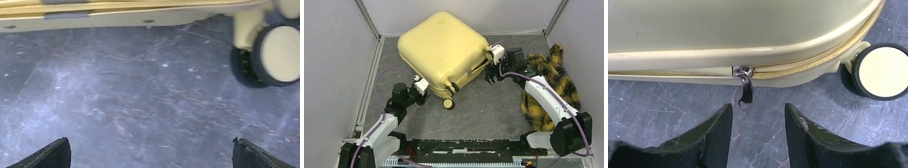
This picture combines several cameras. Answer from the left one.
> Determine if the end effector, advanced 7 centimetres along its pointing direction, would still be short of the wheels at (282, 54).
Yes.
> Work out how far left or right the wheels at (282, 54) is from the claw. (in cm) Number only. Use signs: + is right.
10.8
